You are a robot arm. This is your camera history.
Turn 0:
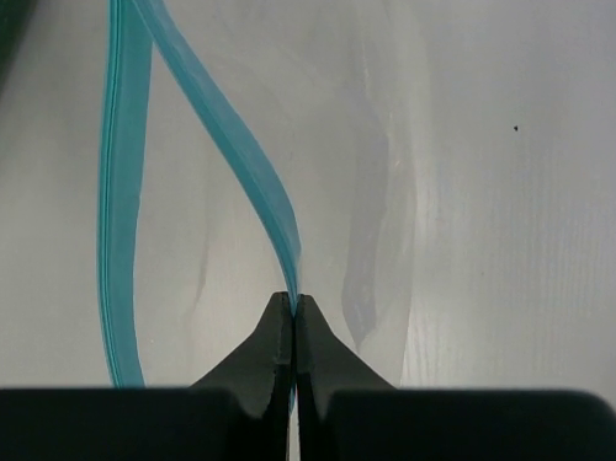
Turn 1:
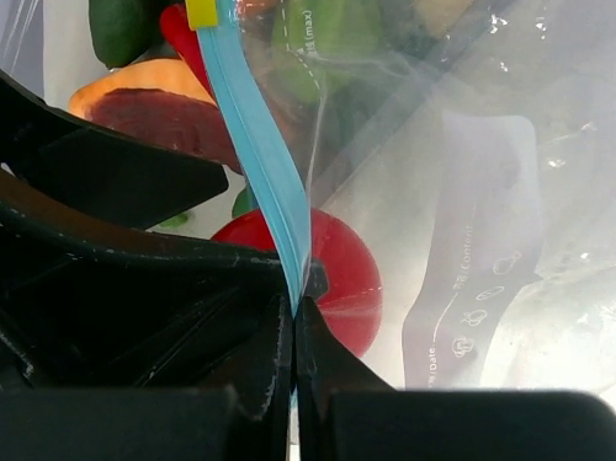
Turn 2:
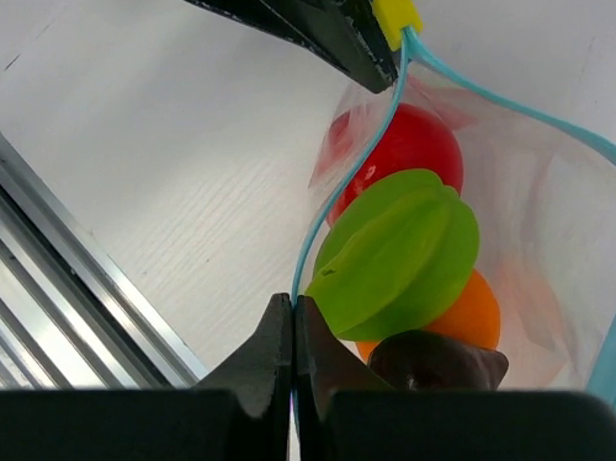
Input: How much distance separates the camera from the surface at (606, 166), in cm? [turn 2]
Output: Looks like 29.1 centimetres.
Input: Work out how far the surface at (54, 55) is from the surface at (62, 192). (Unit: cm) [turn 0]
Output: It comes to 9.4 centimetres.
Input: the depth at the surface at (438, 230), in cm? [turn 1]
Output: I'd estimate 28.9 centimetres.
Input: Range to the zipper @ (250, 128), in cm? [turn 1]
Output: Maybe 12.3 centimetres.
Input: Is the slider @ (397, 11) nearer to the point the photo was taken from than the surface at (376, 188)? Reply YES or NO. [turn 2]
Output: YES
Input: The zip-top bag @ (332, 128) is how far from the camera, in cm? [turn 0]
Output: 31.4 centimetres.
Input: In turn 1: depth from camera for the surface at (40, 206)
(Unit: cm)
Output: Roughly 9.6 centimetres.
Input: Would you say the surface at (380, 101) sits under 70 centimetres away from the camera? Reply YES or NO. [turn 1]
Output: YES
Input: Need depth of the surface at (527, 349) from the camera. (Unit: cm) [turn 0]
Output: Depth: 32.0 centimetres.
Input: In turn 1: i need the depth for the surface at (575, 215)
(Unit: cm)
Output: 25.5 centimetres.
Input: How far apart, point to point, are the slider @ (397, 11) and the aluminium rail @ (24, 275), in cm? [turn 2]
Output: They're about 32.8 centimetres apart.
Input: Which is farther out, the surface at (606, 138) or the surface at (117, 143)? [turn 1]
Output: The surface at (606, 138) is farther.
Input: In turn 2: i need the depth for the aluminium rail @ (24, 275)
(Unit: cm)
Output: About 34.7 centimetres.
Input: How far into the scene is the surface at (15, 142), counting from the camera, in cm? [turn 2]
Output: Looks like 35.1 centimetres.
